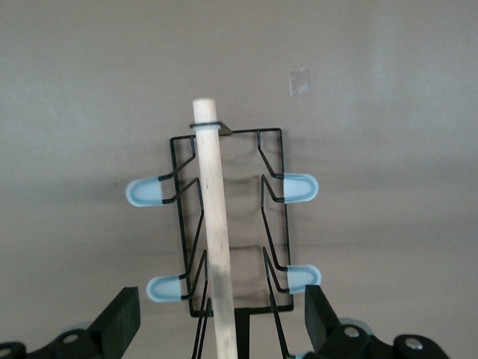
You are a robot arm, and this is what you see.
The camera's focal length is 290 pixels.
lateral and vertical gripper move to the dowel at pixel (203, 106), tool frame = 1.2 centimeters to the left / 10.6 centimeters up.
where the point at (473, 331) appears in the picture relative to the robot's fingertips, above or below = Below.
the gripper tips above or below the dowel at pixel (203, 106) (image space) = Below.
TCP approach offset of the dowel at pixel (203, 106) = 1.7 centimeters.
